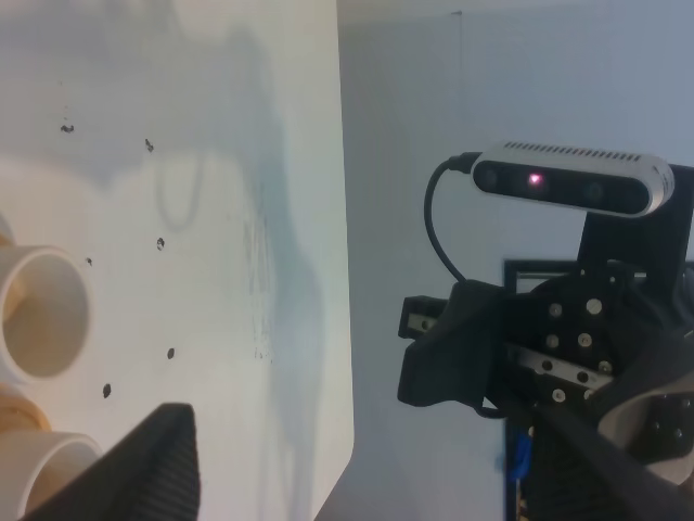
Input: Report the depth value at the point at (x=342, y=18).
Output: 30.7 in
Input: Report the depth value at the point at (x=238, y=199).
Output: 17.8 in
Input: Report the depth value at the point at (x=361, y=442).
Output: 35.1 in
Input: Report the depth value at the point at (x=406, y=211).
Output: 31.8 in
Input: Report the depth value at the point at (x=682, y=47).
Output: 27.1 in
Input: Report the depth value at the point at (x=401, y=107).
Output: 30.8 in
